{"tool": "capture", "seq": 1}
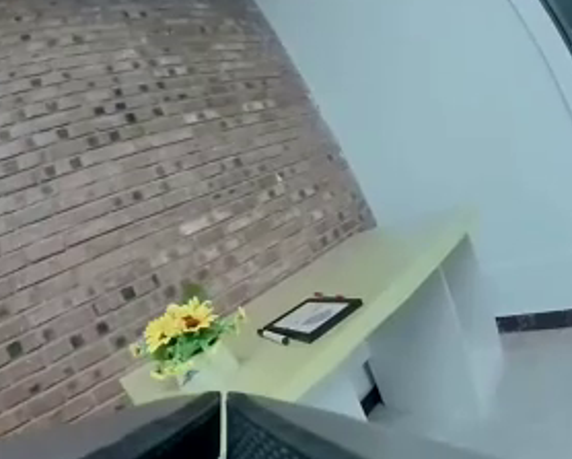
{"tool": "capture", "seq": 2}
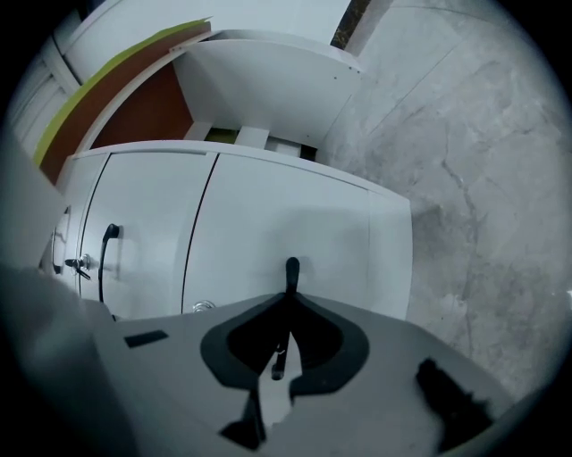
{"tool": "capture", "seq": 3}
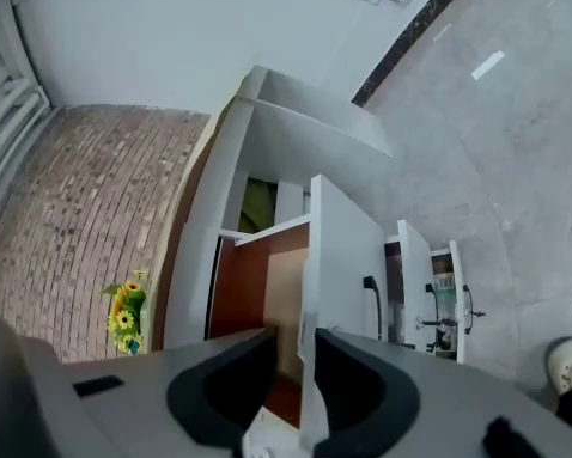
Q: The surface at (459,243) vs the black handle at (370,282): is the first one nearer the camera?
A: no
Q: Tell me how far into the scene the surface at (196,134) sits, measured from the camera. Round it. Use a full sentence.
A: Along the camera's viewing axis, the surface at (196,134) is 112 cm out.
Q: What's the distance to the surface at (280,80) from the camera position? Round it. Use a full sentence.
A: The image puts the surface at (280,80) at a depth of 74 cm.
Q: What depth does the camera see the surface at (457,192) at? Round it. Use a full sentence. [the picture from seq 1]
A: Looking through the camera, the surface at (457,192) is about 139 cm away.
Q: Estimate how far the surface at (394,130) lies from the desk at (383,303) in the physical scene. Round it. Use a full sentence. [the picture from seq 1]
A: The direct distance between the desk at (383,303) and the surface at (394,130) works out to 111 cm.
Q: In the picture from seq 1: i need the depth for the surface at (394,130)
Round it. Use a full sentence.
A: The distance between the lens and the surface at (394,130) is 149 cm.
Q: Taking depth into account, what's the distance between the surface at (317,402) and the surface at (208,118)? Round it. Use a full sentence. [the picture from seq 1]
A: The 3D distance between the surface at (317,402) and the surface at (208,118) comes to 114 cm.
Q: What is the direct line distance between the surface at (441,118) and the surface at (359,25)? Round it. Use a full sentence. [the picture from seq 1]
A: In the real scene, the surface at (441,118) and the surface at (359,25) are separated by 59 cm, point to point.
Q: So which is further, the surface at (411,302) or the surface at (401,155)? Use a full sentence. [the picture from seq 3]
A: Between the surface at (401,155) and the surface at (411,302), the one that lies farther from the camera is the surface at (401,155).
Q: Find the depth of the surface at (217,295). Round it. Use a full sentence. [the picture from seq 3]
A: The distance from the camera to the surface at (217,295) is 34 cm.
